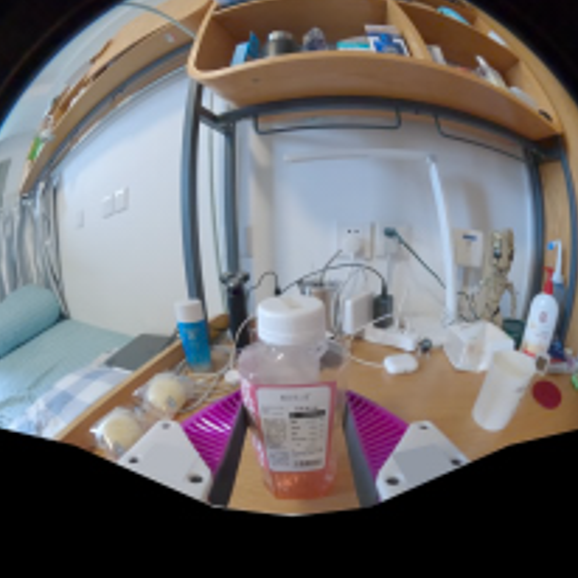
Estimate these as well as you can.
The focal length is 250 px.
Prompt: Compute the depth of point 321,144 in camera coordinates.
Response: 50.3 centimetres

Prompt: i need the depth for point 394,262
Response: 52.4 centimetres

Prompt: Estimate depth: point 329,492.
Response: 17.1 centimetres

Prompt: the camera and point 276,265 less than 150 centimetres apart?
Response: yes

